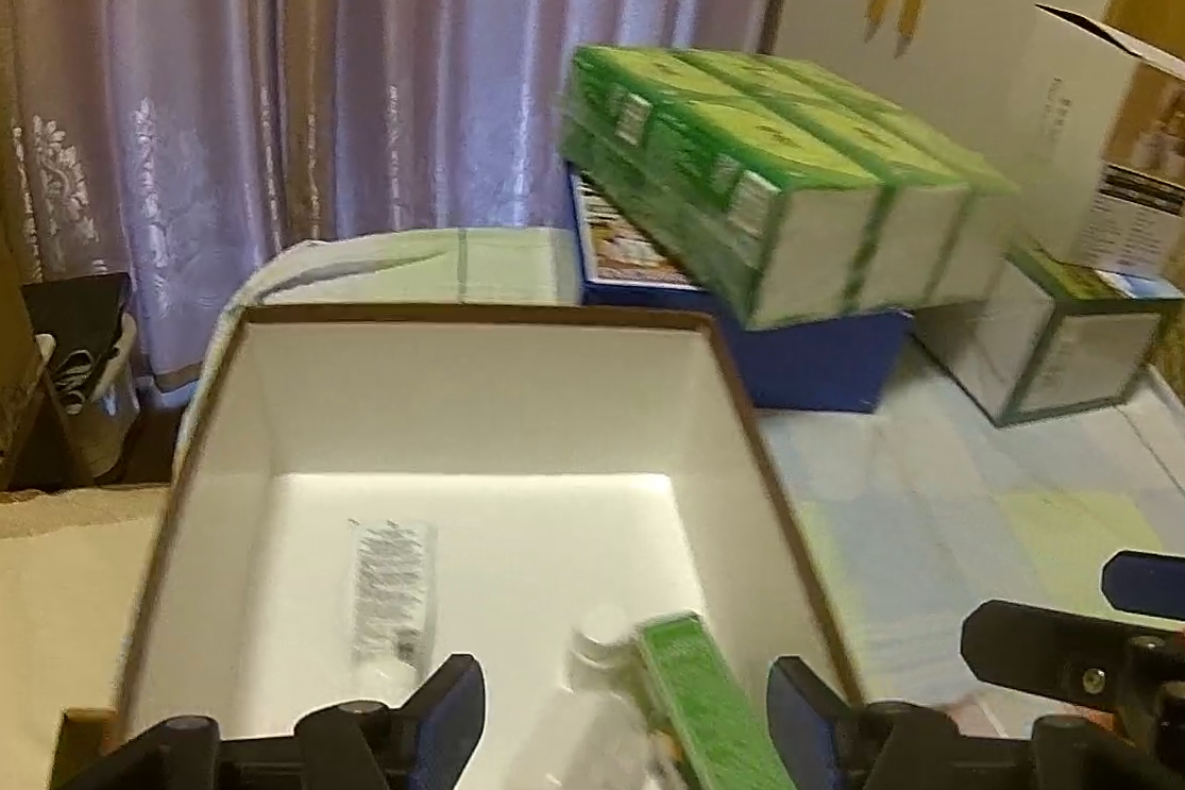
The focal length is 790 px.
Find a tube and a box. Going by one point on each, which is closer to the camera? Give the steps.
Tube: at (388, 593), depth ≈ 37.9 cm
Box: at (478, 400), depth ≈ 42.0 cm
Compare the depths: 37.9 < 42.0
Answer: tube
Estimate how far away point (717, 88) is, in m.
0.50
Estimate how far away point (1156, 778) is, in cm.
7.1
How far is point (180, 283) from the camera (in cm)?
141.2
